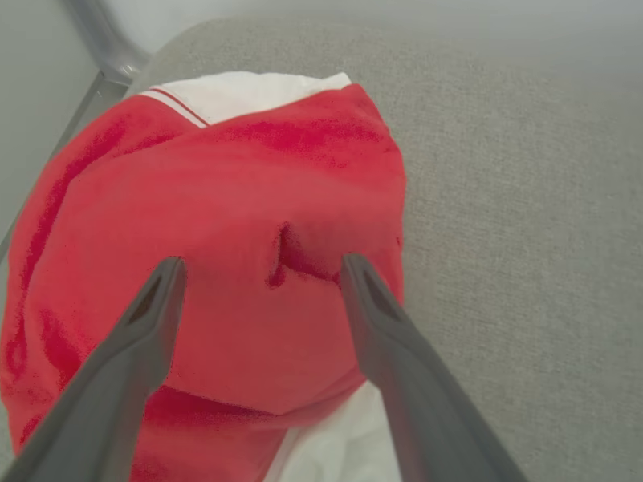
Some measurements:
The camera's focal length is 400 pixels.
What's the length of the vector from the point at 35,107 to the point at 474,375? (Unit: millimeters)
572 millimeters

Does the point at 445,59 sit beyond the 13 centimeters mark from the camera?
yes

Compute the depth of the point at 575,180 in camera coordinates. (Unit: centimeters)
24.0 centimeters

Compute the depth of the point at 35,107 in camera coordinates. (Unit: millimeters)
466 millimeters

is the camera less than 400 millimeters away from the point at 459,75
yes

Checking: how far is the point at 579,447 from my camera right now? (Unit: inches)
7.3 inches

